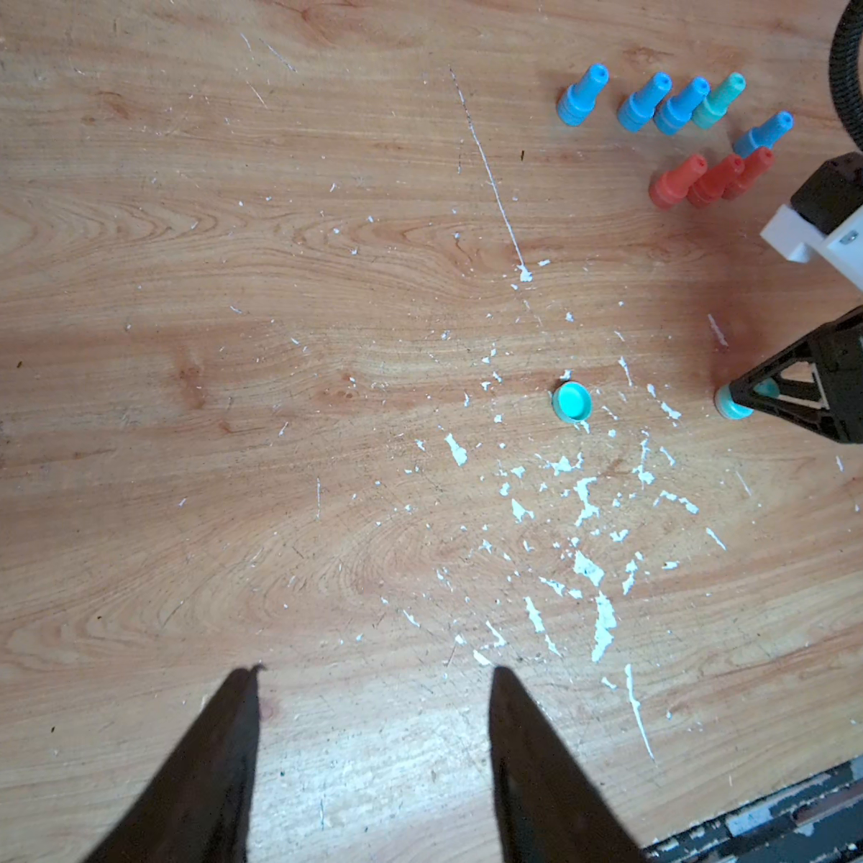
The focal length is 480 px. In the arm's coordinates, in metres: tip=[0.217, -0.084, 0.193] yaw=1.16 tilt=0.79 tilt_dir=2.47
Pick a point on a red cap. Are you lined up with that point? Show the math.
Red cap: pixel (674, 181)
Spot straight below the gripper: (287, 615)
Gap right in the image: about 0.296 m
Gap up in the image: about 0.302 m
Image right, in the arm's axes = (cos(yaw), sin(yaw)) = (cos(1.16), sin(1.16)) = (0.399, 0.917)
Image up, in the arm's axes = (-sin(yaw), cos(yaw)) = (-0.917, 0.399)
Move = gap right * image right + gap up * image up = 0.296 * (0.399, 0.917) + 0.302 * (-0.917, 0.399) = (-0.159, 0.392) m
New position = tip + move = (0.217, -0.084) + (-0.159, 0.392) = (0.058, 0.308) m
Distance to move = sqrt((-0.159)^2 + 0.392^2) = 0.423 m
Lined up (within 0.02 m)? 0.423 >= 0.02, so no
